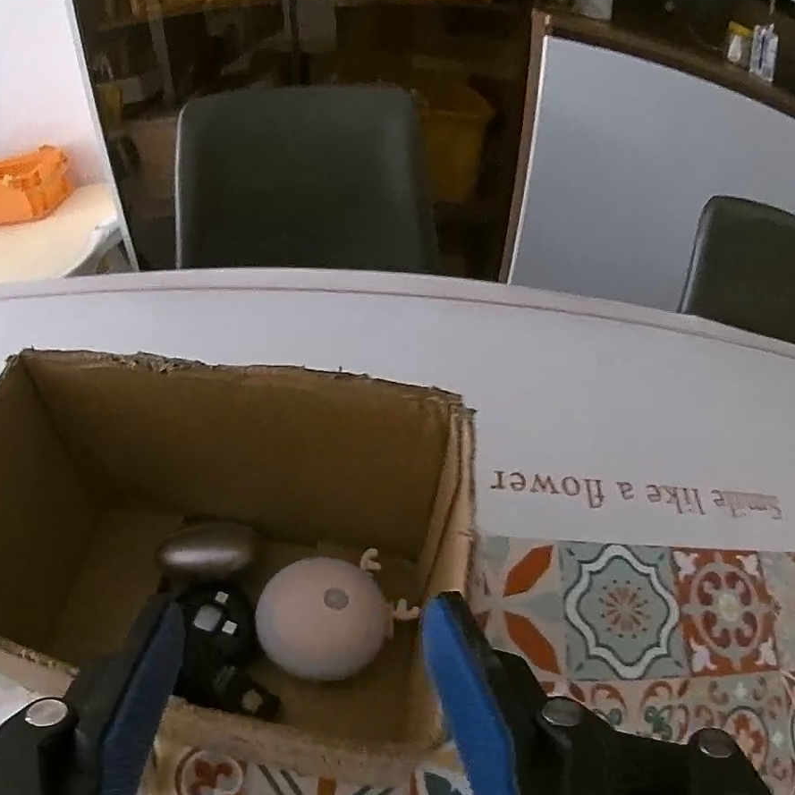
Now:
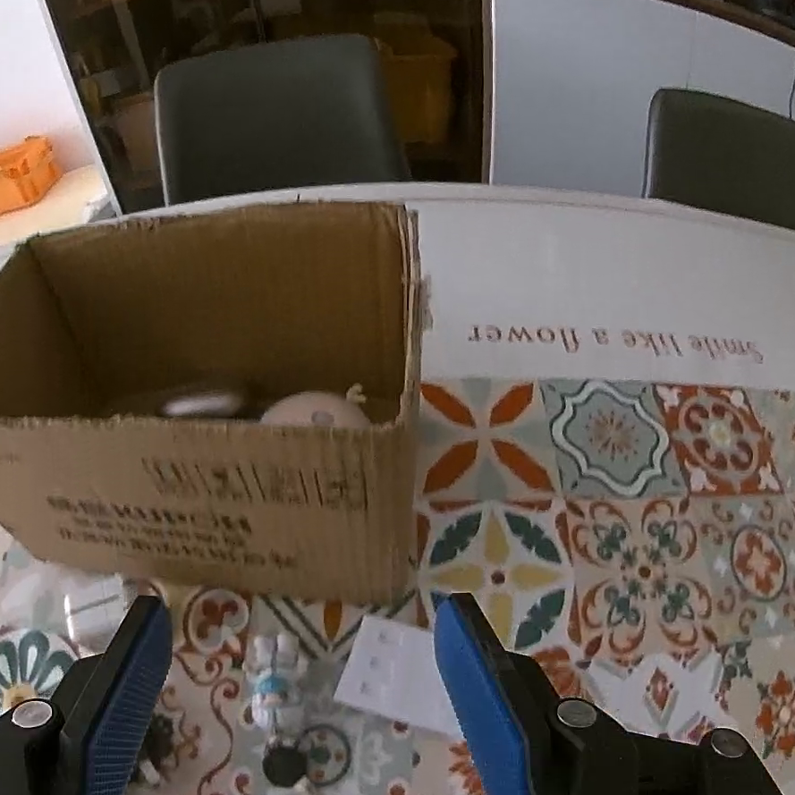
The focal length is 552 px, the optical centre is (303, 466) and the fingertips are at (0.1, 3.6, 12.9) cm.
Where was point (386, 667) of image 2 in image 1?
out of view
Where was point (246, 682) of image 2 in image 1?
out of view
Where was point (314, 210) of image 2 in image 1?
[356, 386]
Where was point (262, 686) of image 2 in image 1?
out of view
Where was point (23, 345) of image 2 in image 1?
[14, 476]
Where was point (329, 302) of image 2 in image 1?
[358, 476]
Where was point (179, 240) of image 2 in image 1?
[197, 389]
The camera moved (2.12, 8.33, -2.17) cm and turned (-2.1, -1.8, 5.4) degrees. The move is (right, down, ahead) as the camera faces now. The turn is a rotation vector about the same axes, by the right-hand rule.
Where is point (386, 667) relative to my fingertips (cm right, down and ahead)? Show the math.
Match in image 1: out of view, so can't triangulate
Depth by eye ≈ 25.4 cm
Right of the camera ≈ 4.0 cm
Down from the camera ≈ 9.8 cm
From the fingertips = (right, down, depth) - fingertips = (4.0, 9.8, 25.4) - (0.1, 3.6, 12.9) = (3.9, 6.2, 12.5) cm
Would the fingertips close on that exact spot? no
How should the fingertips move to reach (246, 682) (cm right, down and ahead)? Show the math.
Match in image 1: out of view, so can't triangulate
Depth by eye ≈ 27.5 cm
Right of the camera ≈ -3.0 cm
Down from the camera ≈ 11.5 cm
From the fingertips = (right, down, depth) - fingertips = (-3.0, 11.5, 27.5) - (0.1, 3.6, 12.9) = (-3.1, 7.9, 14.6) cm
Would the fingertips close on that exact spot? no
